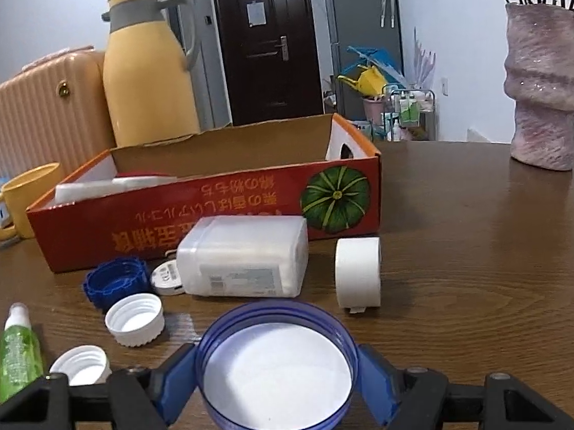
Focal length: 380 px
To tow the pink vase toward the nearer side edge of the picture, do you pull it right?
yes
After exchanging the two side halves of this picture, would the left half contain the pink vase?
yes
